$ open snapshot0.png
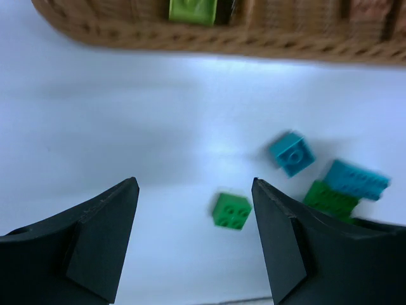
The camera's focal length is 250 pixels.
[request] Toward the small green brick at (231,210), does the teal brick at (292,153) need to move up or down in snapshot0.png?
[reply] Down
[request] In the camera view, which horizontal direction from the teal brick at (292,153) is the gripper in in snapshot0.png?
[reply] Left
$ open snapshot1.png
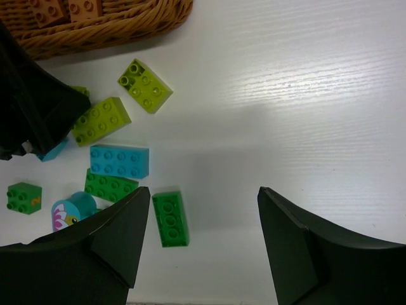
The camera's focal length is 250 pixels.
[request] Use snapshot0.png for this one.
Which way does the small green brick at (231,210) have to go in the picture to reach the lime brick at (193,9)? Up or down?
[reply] Up
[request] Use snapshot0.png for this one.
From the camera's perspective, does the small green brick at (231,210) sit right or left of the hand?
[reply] Right
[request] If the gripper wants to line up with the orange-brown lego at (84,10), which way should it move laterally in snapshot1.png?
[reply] Left
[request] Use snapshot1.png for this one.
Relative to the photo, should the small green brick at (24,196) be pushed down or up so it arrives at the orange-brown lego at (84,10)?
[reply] Up
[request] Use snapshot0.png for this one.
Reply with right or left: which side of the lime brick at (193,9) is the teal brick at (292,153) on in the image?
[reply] Right
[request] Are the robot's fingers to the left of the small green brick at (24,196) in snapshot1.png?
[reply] No
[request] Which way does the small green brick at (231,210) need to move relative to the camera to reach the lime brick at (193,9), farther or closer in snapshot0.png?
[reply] Closer
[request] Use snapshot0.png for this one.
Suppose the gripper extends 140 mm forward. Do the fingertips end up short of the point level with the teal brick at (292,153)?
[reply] No
